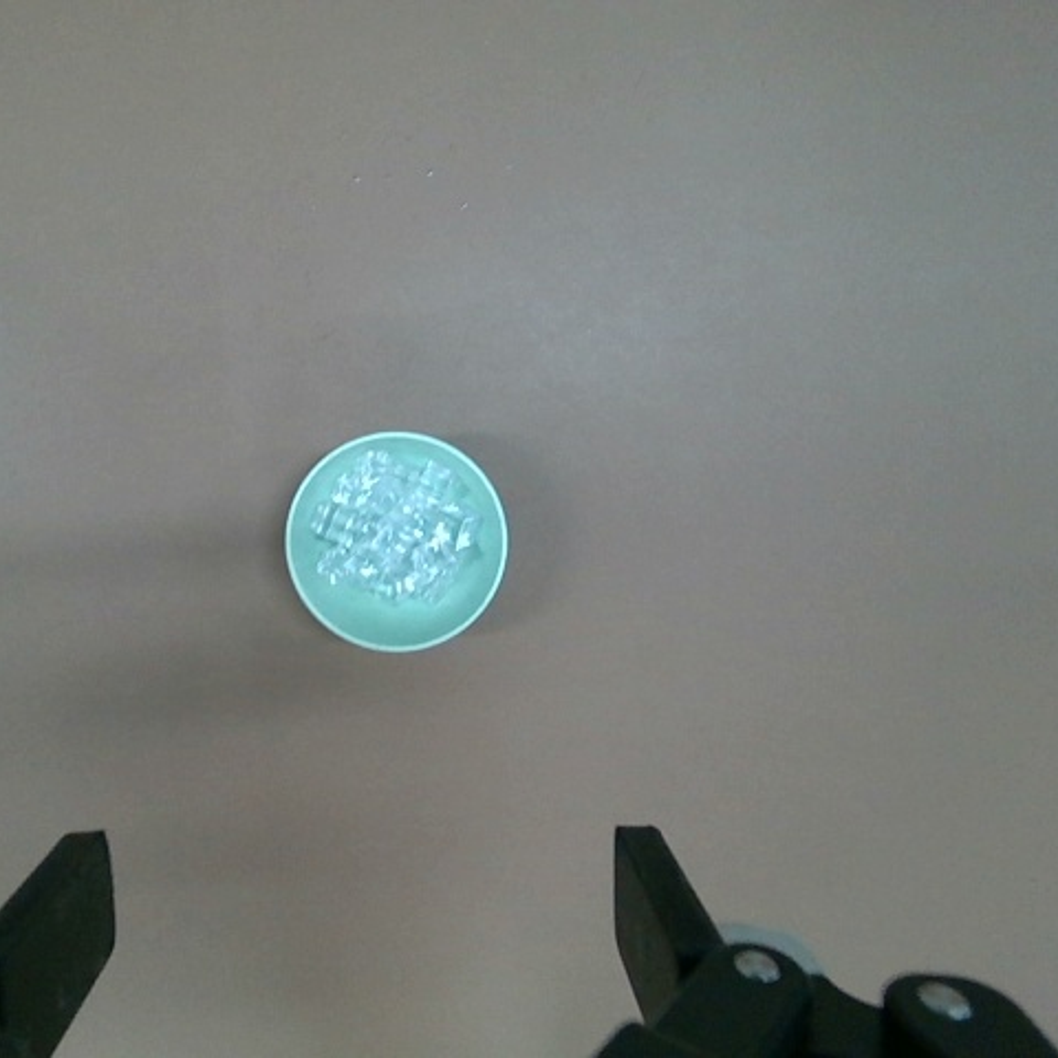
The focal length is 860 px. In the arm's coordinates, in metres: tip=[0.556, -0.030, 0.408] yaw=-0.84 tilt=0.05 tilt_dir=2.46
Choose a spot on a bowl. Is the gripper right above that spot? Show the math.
Bowl: at (373, 622)
Where the gripper would land: (423, 551)
Offset right in the picture ≈ -0.033 m
Offset up in the picture ≈ -0.046 m
Picture right, in the arm's axes = (cos(yaw), sin(yaw)) = (cos(-0.84), sin(-0.84)) = (0.667, -0.745)
Picture up, in the arm's axes = (-sin(yaw), cos(yaw)) = (0.745, 0.667)
Move = offset right · picture right + offset up · picture up = -0.033 · (0.667, -0.745) + (-0.046) · (0.745, 0.667) = (-0.056, -0.006) m
Goal = tip + move = (0.556, -0.030) + (-0.056, -0.006) = (0.500, -0.036) m
Length of the move = √((-0.056)² + (-0.006)²) = 0.056 m
Lined up (within 0.02 m)? 0.056 ≥ 0.02, so no
